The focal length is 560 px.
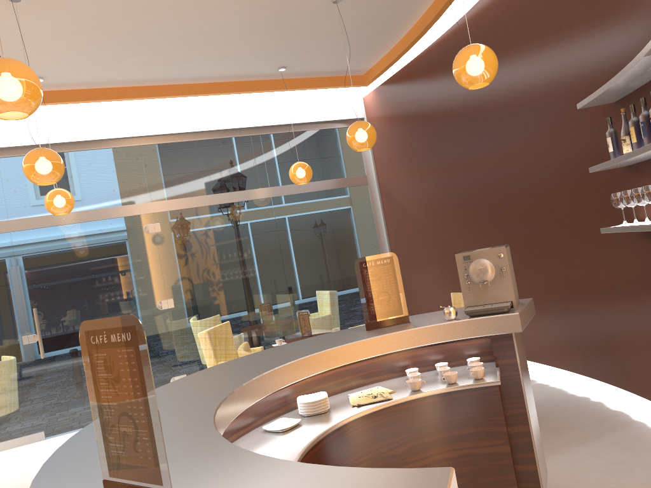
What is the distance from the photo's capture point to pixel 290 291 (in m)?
7.94

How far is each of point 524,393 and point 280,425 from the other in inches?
50.8

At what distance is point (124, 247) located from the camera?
7.17 m

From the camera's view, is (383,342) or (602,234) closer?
(383,342)

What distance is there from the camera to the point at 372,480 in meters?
1.14

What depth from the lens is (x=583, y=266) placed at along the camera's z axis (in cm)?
471

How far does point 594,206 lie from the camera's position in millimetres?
4391

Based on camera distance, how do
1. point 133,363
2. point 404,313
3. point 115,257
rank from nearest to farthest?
point 133,363
point 404,313
point 115,257

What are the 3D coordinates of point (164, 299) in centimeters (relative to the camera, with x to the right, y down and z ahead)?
(-209, 72, 730)

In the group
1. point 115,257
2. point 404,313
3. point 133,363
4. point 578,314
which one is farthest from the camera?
point 115,257

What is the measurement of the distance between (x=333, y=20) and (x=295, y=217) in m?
2.92

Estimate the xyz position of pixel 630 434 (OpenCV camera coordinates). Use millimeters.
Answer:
(2068, 1291, 3824)

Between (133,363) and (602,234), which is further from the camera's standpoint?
(602,234)

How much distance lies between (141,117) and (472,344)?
5699 mm

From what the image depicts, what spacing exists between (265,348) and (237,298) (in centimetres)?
79

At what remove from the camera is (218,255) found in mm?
7608

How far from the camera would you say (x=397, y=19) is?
6.26 m

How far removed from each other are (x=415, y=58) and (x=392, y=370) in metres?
5.01

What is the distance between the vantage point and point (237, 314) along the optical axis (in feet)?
25.0

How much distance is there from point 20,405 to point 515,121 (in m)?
6.33

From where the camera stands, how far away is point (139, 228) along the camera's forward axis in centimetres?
726

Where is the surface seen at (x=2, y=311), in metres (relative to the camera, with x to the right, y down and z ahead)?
(-3.79, 0.79, 6.62)

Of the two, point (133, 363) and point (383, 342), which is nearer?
point (133, 363)
